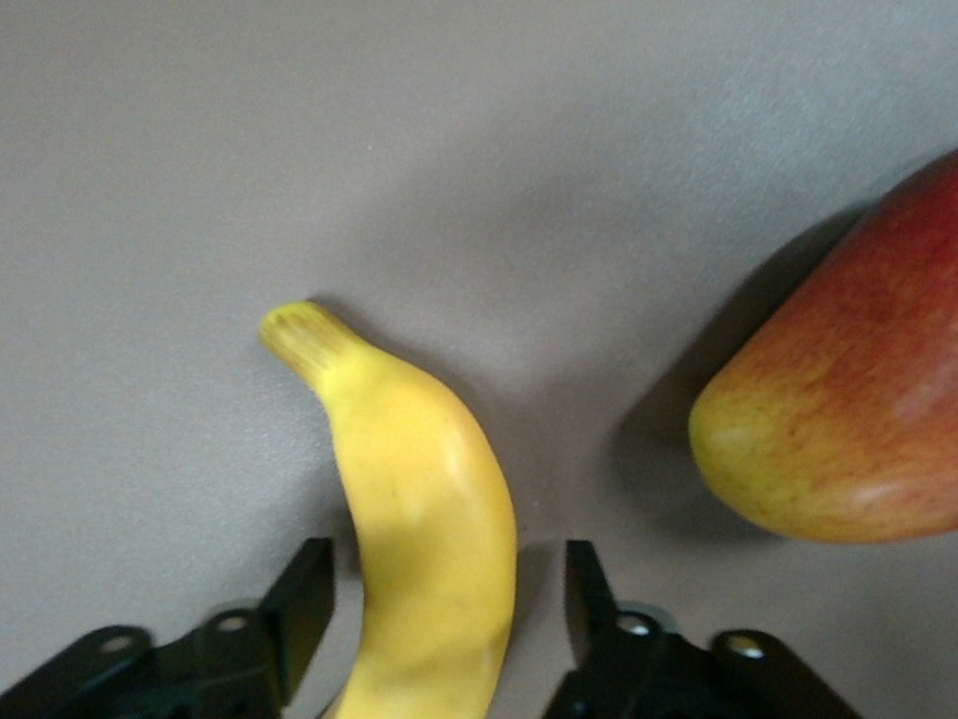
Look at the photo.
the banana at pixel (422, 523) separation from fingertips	41 mm
